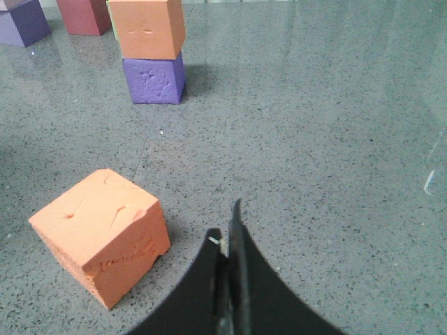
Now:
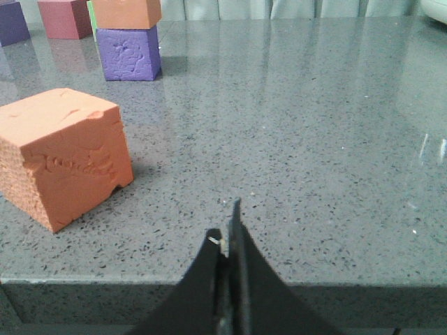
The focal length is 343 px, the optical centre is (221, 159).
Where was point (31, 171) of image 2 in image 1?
[91, 277]
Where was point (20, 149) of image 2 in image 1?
[82, 267]
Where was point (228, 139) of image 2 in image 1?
[254, 192]
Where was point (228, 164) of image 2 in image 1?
[255, 227]
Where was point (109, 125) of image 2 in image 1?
[151, 217]
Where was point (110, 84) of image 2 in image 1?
[138, 109]
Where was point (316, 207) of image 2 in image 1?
[335, 287]
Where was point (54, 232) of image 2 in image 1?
[109, 309]
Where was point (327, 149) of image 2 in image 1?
[348, 208]
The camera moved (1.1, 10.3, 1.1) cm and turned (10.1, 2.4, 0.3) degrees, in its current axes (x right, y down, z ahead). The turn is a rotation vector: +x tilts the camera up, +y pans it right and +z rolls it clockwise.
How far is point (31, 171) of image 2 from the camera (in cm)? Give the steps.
In image 1: (91, 277)
Lens distortion: small
Corrected for the turn = (91, 277) rotated by (-10.1, -2.4, -0.3) degrees = (63, 354)
Disparity in y = 354 - 171 = 183 px
Pixels from centre = 354 - 159 = 195 px
Depth = (focal length * move down - pixels from centre * move ahead) / disparity = (343 * 10.3 - 195 * 1.1) / 183 = (3532.9 - 214.5) / 183 = 3318.4 / 183 = 18.1 cm
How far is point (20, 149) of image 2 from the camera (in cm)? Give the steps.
In image 1: (82, 267)
Lens distortion: small
Corrected for the turn = (82, 267) rotated by (-10.1, -2.4, -0.3) degrees = (54, 342)
Disparity in y = 342 - 149 = 193 px
Pixels from centre = 342 - 159 = 183 px
Depth = (focal length * move down - pixels from centre * move ahead) / disparity = (343 * 10.3 - 183 * 1.1) / 193 = (3532.9 - 201.3) / 193 = 3331.6 / 193 = 17.3 cm
